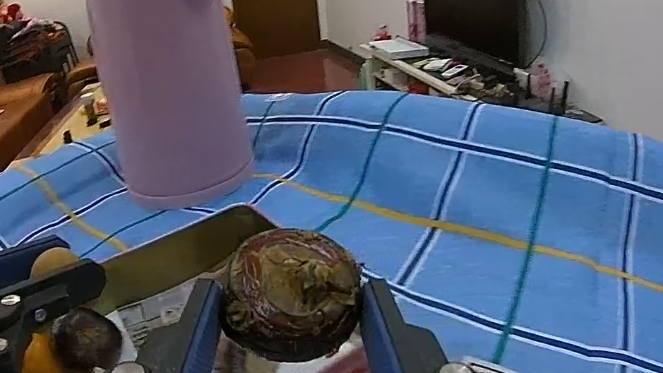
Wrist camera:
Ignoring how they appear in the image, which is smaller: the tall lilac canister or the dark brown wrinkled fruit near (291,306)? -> The dark brown wrinkled fruit.
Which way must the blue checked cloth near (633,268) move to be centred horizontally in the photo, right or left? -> Left.
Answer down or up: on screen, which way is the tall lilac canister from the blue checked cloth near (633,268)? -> Up.
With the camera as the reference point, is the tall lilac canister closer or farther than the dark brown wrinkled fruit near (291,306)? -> Farther.
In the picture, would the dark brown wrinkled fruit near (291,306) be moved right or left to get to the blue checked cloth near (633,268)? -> Right.
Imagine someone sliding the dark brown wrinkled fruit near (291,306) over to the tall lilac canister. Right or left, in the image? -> Left.
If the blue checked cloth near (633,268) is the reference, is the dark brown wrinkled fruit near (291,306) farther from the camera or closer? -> Closer.
